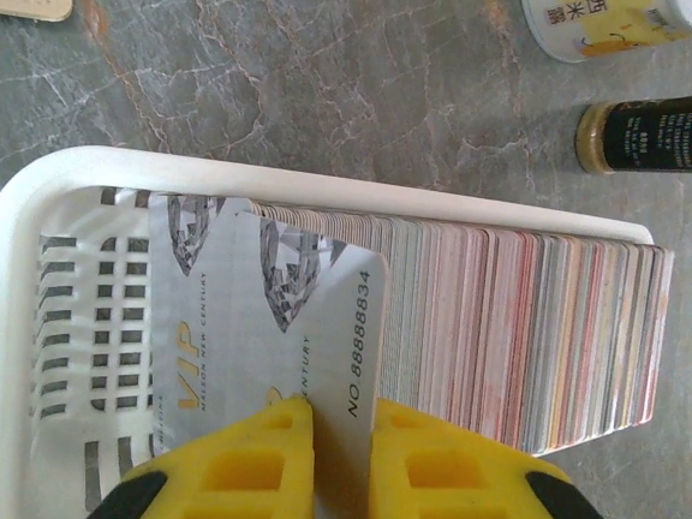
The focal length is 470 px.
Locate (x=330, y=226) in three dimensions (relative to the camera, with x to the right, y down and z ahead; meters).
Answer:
(-0.004, -0.008, 0.120)

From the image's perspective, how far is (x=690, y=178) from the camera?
1.078 feet

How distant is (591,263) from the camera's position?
0.590ft

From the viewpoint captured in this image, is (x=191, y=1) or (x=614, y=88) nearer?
(x=191, y=1)

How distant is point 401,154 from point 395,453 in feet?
0.480

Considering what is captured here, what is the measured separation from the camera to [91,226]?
12.2 cm

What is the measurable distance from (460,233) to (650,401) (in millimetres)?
155

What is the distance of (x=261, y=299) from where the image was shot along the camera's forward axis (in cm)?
9.5

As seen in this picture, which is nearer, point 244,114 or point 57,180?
point 57,180

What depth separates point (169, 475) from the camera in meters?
0.064

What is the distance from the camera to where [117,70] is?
0.452 ft

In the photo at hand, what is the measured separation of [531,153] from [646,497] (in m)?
0.307

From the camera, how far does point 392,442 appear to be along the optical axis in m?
0.073

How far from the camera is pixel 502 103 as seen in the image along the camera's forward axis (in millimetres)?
222

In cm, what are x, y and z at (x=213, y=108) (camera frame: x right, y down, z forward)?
(-4.4, -5.0, 15.4)

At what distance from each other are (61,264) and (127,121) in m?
0.048

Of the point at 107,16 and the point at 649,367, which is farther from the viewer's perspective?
the point at 649,367
